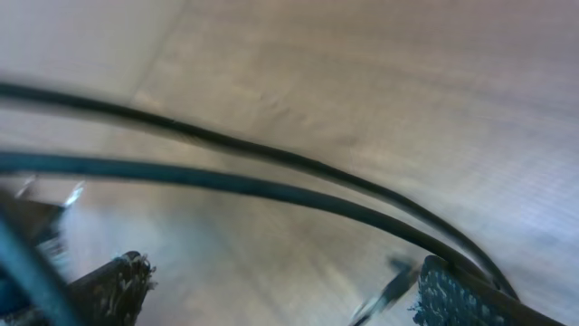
Which lies at a shorter distance from the camera: the spot at [450, 217] or the spot at [504, 303]?
spot at [504, 303]
If I'm looking through this camera, how far away is the spot at [441, 34]? Measure in millimeters. Digits only.
298
what is distance of the spot at [197, 72] to the camera
Measure in millimeters. Digits only.
599
How far is the spot at [496, 273] from where the picture was taken? Measure in millimeters. Digits only.
209
Of the spot at [332, 183] and the spot at [99, 211], which is a longer way from the camera?
spot at [99, 211]
In the actual world, the spot at [332, 183] is how far from the spot at [504, 303]? Measure in millimeters. Digits only.
253
Q: distance between the spot at [441, 34] and the spot at [99, 211]? Measure in millimeters. Digits only.
734
